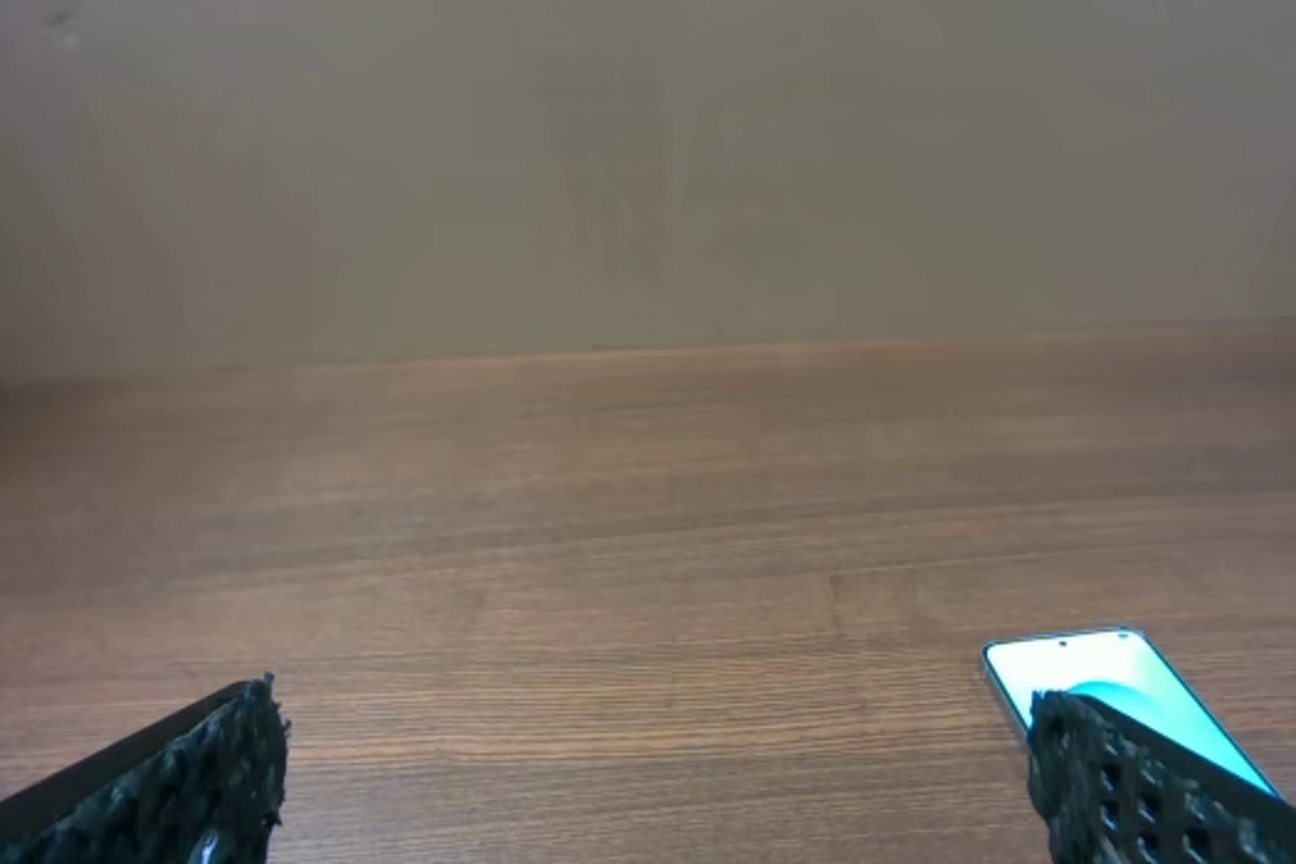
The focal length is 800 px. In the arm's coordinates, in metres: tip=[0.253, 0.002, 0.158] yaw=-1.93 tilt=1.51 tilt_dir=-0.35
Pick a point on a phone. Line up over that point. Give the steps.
Phone: at (1102, 665)
Spot straight below the gripper: below the image
Gap right in the image ≈ 0.163 m
Gap up in the image ≈ 0.167 m
Image right, in the arm's axes = (cos(yaw), sin(yaw)) = (cos(-1.93), sin(-1.93)) = (-0.352, -0.936)
Image up, in the arm's axes = (-sin(yaw), cos(yaw)) = (0.936, -0.352)
Move = gap right × image right + gap up × image up = 0.163 × (-0.352, -0.936) + 0.167 × (0.936, -0.352) = (0.099, -0.211) m
New position = tip + move = (0.253, 0.002) + (0.099, -0.211) = (0.352, -0.209) m
Length of the move = √(0.099² + (-0.211)²) = 0.233 m
Lined up before the move (within 0.02 m)? 0.233 ≥ 0.02, so no
